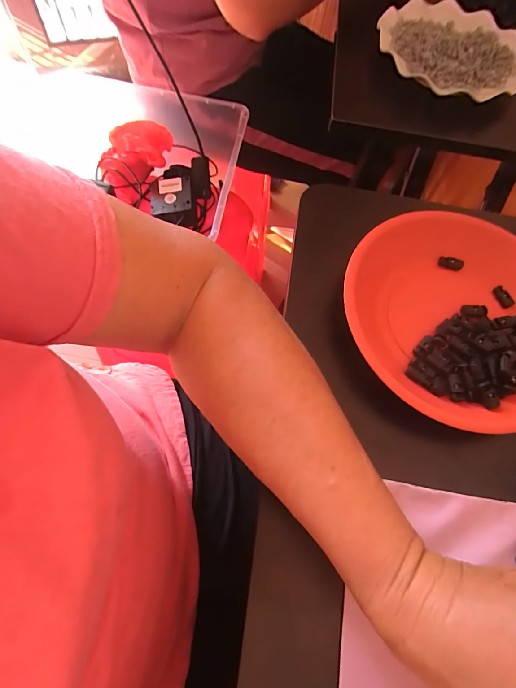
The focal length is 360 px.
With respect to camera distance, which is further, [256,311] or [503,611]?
[256,311]

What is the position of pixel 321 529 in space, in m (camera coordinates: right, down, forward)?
(0.033, 0.097, 0.183)

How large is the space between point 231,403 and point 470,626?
14.8cm

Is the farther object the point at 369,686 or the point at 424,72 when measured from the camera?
the point at 424,72

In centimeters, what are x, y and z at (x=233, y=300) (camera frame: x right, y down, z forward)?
(-1.5, -2.8, 23.3)

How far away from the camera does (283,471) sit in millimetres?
197

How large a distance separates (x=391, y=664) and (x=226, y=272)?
0.874ft

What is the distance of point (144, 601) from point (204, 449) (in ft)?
0.501

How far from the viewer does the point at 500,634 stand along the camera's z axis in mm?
138

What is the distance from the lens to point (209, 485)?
35.7 cm

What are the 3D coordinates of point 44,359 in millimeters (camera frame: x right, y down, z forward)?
(-100, 8, 170)

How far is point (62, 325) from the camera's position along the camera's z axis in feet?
0.579

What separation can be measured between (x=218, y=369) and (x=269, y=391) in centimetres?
3.5

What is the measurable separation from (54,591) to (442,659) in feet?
0.549

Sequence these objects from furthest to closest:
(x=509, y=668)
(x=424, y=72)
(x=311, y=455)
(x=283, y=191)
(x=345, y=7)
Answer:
(x=283, y=191), (x=345, y=7), (x=424, y=72), (x=311, y=455), (x=509, y=668)

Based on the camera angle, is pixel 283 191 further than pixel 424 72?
Yes

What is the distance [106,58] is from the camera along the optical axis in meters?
1.487

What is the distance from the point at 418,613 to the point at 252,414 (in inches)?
4.71

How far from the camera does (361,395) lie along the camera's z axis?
0.281 m

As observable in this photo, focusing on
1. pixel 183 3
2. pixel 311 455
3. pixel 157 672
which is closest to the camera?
pixel 311 455

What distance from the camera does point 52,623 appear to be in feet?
0.514

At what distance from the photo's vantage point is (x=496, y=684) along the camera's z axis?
0.132 meters

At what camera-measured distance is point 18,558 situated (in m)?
0.146
